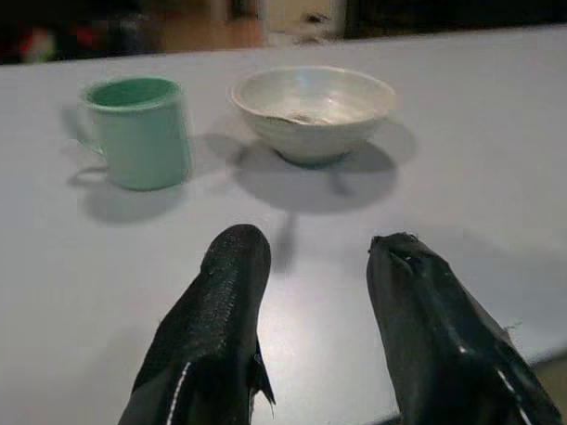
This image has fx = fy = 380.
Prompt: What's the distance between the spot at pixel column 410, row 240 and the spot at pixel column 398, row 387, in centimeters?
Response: about 3.2 centimeters

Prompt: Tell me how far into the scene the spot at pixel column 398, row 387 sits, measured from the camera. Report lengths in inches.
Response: about 2.9 inches

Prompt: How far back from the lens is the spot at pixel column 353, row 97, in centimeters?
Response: about 41.2 centimeters

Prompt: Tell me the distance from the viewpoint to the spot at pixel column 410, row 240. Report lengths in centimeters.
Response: about 8.6 centimeters

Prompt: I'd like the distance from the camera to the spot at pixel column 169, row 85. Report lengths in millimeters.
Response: about 338 millimeters

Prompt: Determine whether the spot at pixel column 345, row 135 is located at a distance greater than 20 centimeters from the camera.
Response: yes

